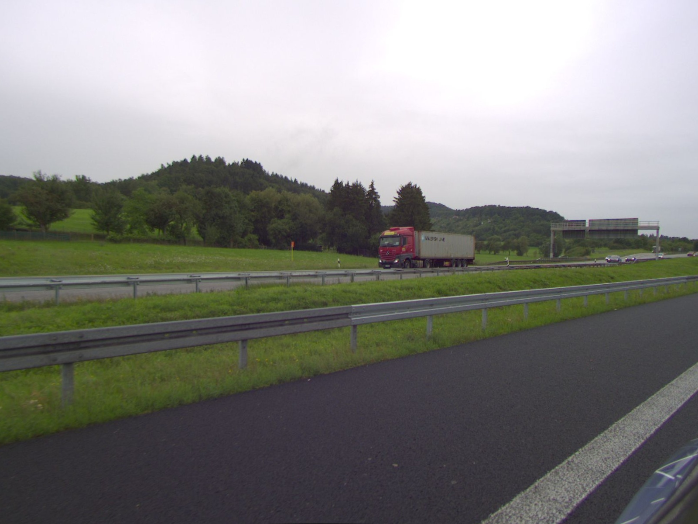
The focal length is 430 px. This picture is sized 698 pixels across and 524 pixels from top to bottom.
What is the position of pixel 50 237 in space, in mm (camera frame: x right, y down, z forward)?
(-30630, -2423, 42606)

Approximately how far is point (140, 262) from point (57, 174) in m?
24.1

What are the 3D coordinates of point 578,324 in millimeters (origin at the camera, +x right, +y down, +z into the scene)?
(5282, 1376, 10385)

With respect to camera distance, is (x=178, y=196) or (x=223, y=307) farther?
(x=178, y=196)

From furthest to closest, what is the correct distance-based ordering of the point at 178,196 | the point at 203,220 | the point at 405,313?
1. the point at 203,220
2. the point at 178,196
3. the point at 405,313

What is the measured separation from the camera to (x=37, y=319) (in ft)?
23.3

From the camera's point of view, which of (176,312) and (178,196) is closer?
(176,312)

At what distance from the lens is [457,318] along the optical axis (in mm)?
10770

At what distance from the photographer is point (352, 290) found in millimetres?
11686

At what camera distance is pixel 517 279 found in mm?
18378

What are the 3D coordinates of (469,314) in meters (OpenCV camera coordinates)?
(3.09, 1.30, 11.40)

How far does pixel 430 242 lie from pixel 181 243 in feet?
122

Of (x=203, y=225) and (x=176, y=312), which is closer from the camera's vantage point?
(x=176, y=312)

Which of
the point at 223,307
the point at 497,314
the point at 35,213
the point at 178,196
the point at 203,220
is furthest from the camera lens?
the point at 203,220

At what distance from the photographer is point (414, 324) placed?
971 centimetres

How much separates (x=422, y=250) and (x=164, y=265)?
23203 mm

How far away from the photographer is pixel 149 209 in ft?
189

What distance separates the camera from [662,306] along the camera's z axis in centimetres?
1476

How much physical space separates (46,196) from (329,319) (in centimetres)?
4977

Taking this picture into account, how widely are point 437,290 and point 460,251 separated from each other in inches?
1395

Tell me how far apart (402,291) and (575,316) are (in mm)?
4540

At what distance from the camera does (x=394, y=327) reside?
916cm

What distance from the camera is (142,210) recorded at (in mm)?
58538
